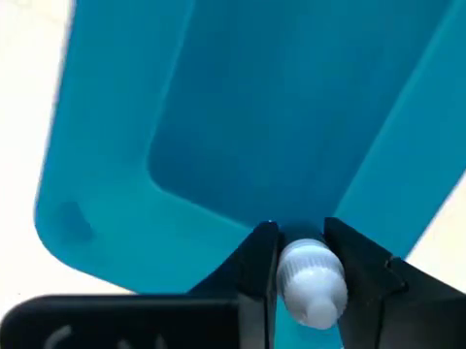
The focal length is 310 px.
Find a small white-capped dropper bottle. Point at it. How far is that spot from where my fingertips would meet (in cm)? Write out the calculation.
Where the fingertips would meet: at (301, 229), depth ≈ 10.9 cm
Small white-capped dropper bottle: at (311, 276), depth ≈ 7.3 cm
Ahead = object depth - fingertip depth = 7.3 - 10.9 = -3.6 cm
Right of the fingertips ≈ -0.1 cm
Down from the fingertips ≈ 0.5 cm
Distance = √(ahead² + right² + down²) = √((-3.6)² + (-0.1)² + 0.5²) = 3.6 cm
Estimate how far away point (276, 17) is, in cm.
15.0
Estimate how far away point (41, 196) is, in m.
0.122
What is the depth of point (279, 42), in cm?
15.3
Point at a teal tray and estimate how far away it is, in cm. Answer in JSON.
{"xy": [200, 126], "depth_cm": 16.9}
